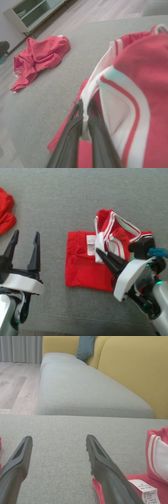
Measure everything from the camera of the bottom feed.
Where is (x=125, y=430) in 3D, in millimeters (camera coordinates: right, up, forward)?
(111, -30, 401)

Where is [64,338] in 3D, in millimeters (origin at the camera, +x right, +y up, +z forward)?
(-347, 1448, 2488)

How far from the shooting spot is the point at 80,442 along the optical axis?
314mm

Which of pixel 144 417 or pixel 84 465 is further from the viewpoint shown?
pixel 144 417

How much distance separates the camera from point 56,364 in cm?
134.3

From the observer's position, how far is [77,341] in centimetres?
251.6

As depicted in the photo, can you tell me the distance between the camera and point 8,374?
85.53 inches

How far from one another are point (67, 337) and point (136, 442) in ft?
8.691

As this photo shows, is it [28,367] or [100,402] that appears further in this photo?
[28,367]

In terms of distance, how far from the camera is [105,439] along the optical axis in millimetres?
343

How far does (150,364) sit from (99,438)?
0.687 m

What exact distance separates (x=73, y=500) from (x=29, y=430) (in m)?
0.202

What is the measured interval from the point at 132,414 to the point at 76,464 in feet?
1.633

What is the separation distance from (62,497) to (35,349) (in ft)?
12.255

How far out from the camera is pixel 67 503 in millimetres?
190

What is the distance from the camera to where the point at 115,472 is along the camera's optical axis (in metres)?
0.076

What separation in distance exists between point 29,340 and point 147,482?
147.98 inches

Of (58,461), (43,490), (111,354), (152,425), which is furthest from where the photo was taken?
(111,354)

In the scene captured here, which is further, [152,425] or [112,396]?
[112,396]

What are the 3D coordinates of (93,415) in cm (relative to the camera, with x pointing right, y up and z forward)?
(4.2, 2.0, 63.0)

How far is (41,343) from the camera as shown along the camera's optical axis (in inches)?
126.83

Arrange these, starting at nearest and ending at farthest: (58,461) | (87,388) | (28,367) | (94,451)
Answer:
(94,451) → (58,461) → (87,388) → (28,367)

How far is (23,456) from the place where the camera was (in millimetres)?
75
